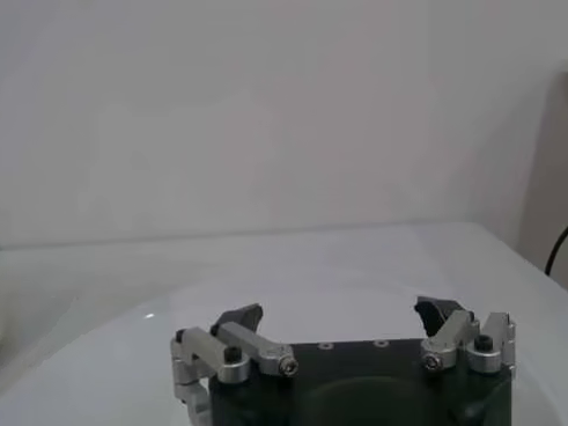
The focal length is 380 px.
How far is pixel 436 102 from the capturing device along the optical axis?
0.507 m

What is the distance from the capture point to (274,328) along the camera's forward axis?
0.326 metres

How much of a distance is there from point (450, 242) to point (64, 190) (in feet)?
1.819

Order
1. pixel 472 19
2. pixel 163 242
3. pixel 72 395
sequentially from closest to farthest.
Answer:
pixel 72 395
pixel 472 19
pixel 163 242

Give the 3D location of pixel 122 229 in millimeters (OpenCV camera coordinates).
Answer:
(-244, 26, 603)

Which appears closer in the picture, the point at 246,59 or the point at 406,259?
the point at 406,259

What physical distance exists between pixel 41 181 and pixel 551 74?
0.733 metres

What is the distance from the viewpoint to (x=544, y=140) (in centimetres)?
50.9

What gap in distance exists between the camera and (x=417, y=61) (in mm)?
492

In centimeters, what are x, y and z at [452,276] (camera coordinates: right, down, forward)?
(18.2, 6.8, 39.2)

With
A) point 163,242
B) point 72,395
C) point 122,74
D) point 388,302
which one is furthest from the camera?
point 163,242

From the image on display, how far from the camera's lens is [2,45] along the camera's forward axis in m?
0.530

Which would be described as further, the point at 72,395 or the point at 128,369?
the point at 128,369

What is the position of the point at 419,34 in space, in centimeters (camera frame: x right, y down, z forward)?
(17.6, -23.1, 48.1)

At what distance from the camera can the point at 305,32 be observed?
0.493 metres

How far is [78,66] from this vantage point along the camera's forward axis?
1.740 ft

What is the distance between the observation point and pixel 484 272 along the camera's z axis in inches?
15.38

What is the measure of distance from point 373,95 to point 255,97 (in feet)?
0.525

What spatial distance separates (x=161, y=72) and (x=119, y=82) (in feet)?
0.193

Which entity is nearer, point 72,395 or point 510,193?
point 72,395

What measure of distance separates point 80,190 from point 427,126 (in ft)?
1.672

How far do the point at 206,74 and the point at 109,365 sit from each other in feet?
1.243

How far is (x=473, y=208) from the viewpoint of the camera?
0.550 metres
